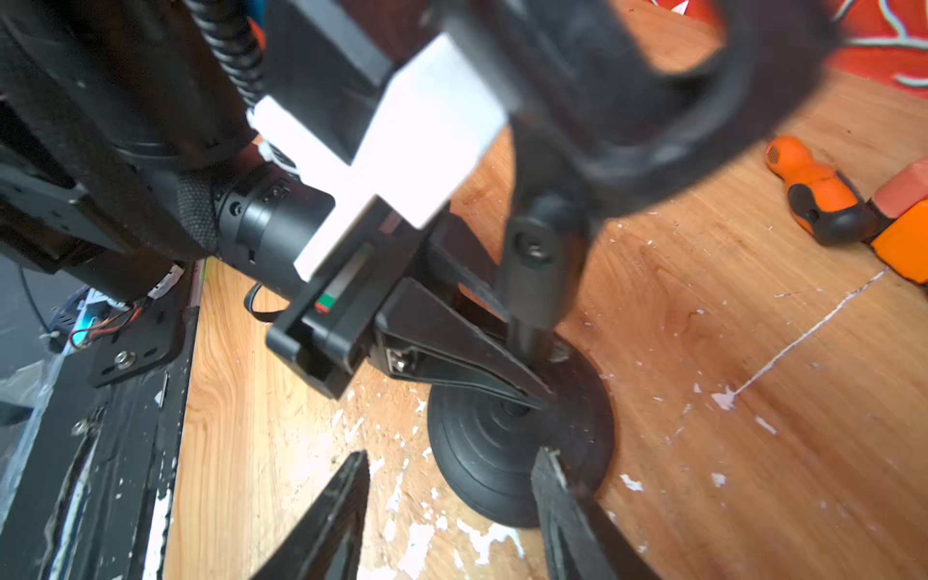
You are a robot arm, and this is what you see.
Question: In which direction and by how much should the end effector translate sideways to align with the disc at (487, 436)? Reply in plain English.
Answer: I need to move sideways to line up with the disc, and the move is 19 mm to the right.

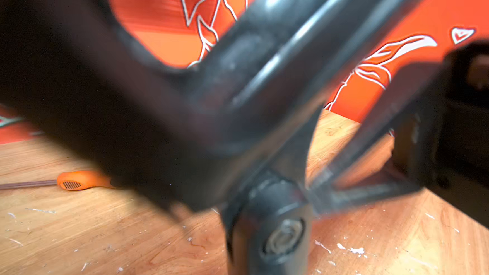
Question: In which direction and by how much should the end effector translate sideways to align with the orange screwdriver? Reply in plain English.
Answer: I need to move sideways to line up with the orange screwdriver, and the move is 235 mm to the left.

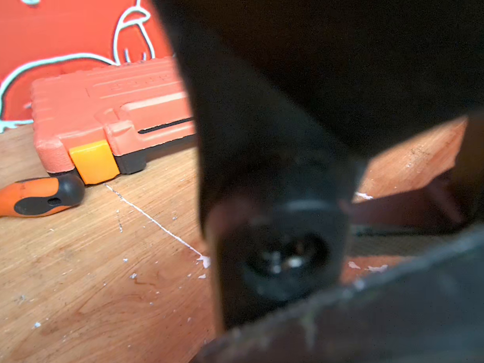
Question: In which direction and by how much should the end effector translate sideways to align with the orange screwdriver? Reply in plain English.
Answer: I need to move sideways to line up with the orange screwdriver, and the move is 207 mm to the left.

